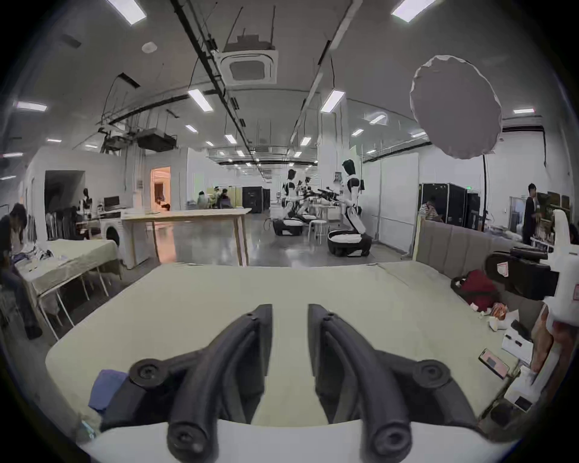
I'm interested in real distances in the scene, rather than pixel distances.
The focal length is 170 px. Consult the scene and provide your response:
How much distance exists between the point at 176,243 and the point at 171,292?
10.854 ft

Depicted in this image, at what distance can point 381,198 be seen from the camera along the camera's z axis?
10.429 feet

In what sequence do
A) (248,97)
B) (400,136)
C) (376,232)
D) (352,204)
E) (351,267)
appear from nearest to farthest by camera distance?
(351,267), (352,204), (376,232), (248,97), (400,136)

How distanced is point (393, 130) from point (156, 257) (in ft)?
33.956

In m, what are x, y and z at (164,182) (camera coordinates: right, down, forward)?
(-5.413, -2.136, 5.941)

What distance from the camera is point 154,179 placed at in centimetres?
577.4

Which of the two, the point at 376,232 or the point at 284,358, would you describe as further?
the point at 376,232

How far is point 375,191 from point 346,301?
10.933 feet

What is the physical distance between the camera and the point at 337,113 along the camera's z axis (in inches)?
206.74

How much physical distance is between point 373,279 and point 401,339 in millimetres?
510

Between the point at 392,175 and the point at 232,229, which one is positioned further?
the point at 232,229

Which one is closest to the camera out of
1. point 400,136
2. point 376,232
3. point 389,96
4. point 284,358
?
point 284,358

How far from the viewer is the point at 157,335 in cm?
42.4

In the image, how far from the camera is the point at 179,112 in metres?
5.494

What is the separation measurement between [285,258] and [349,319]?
204.9 centimetres

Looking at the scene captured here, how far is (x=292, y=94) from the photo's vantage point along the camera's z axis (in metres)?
5.235

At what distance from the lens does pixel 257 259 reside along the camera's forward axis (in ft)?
8.539

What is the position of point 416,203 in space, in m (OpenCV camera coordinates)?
(2.063, -0.473, 2.293)

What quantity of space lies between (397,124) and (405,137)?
0.906m

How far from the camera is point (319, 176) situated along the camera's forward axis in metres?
5.829

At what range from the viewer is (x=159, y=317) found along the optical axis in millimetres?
517

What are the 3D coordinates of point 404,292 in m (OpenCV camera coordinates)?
(0.611, 0.323, 0.743)

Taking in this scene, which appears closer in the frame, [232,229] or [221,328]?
[221,328]
